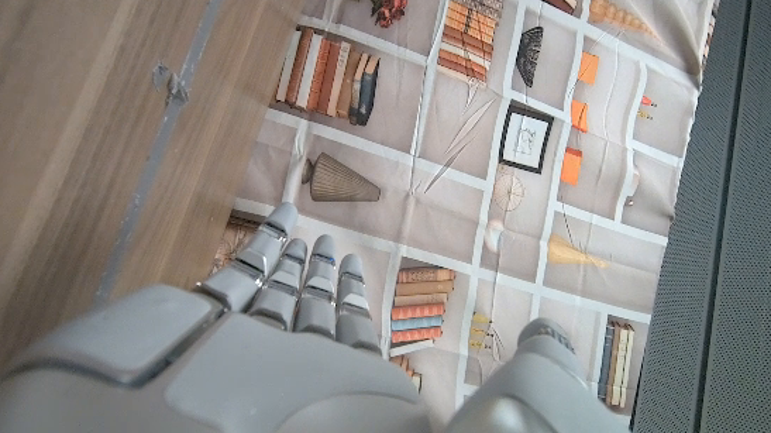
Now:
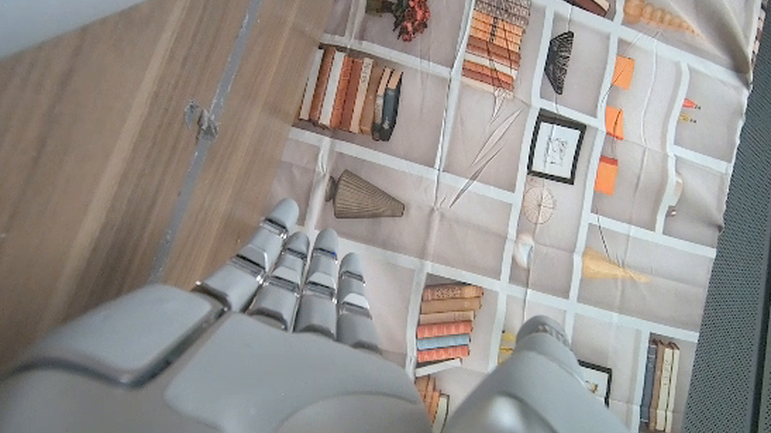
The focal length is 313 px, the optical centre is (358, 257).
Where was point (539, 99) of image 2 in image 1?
[510, 90]
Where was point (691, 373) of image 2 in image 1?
[643, 352]
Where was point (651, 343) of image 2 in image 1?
[609, 324]
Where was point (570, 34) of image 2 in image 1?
[540, 29]
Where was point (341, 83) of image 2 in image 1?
[319, 66]
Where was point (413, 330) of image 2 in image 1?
[388, 312]
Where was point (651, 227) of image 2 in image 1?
[611, 216]
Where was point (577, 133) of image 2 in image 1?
[545, 124]
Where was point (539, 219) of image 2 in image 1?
[508, 206]
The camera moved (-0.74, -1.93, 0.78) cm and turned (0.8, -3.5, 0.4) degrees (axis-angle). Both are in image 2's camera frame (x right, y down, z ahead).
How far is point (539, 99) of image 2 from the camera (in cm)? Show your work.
Same point in image 1: (510, 90)
Lens distortion: small, but non-square pixels can throw off triangulation
Depth ≈ 57.9 cm
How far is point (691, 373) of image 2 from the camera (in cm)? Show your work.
Same point in image 1: (643, 352)
Lens distortion: small, but non-square pixels can throw off triangulation
Depth ≈ 60.9 cm
